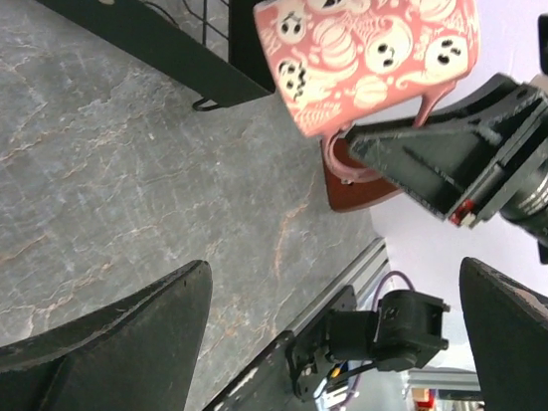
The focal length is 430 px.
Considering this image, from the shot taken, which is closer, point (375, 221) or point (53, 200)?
point (53, 200)

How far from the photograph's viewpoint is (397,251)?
0.811m

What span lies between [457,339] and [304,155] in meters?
0.493

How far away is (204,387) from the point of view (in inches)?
14.48

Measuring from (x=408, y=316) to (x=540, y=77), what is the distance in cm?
29.3

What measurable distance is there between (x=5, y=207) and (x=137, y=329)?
0.201 meters

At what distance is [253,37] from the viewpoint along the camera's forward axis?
0.403 meters

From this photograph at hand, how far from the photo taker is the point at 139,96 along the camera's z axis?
0.354 metres

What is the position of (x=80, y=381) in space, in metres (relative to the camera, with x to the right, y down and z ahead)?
(-0.033, 0.031, 0.080)

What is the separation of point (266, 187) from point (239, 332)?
16.0 centimetres

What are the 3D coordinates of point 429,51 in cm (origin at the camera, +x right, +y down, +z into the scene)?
(8.6, -8.6, 23.0)

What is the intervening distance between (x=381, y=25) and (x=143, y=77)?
0.206 metres

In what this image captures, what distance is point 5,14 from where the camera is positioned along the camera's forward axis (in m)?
0.278

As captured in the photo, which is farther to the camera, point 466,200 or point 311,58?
point 466,200

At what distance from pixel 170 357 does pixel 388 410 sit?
0.716 metres

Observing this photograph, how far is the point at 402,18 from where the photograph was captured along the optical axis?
0.226 meters

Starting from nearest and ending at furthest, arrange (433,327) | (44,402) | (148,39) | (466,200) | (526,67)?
1. (44,402)
2. (466,200)
3. (148,39)
4. (433,327)
5. (526,67)

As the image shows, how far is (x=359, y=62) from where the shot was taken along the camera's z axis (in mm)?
237

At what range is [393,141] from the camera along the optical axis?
0.271 metres

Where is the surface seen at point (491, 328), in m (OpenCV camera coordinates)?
(0.059, 0.034, 0.109)

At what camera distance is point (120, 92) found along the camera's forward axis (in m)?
0.339

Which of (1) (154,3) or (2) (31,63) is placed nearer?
(2) (31,63)

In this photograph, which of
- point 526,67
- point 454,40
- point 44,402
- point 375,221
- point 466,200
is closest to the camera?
point 44,402
